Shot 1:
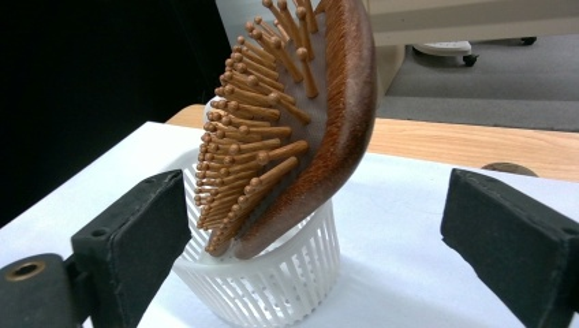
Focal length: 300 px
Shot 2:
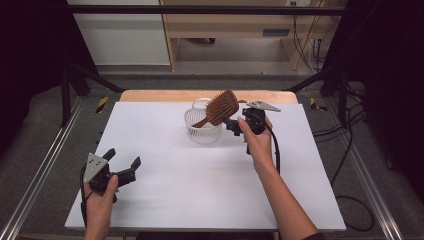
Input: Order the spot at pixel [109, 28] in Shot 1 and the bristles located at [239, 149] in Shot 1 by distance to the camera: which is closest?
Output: Out of the spot at pixel [109, 28] in Shot 1 and the bristles located at [239, 149] in Shot 1, closest to the camera is the bristles located at [239, 149] in Shot 1.
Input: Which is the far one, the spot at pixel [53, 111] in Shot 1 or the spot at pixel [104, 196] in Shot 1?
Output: Between the spot at pixel [53, 111] in Shot 1 and the spot at pixel [104, 196] in Shot 1, the more distant from the lens is the spot at pixel [53, 111] in Shot 1.
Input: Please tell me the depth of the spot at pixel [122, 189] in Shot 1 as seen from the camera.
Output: Relative to the camera, the spot at pixel [122, 189] in Shot 1 sits at a depth of 39.9 cm.
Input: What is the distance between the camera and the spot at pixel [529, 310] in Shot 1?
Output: The distance between the lens and the spot at pixel [529, 310] in Shot 1 is 6.7 cm.
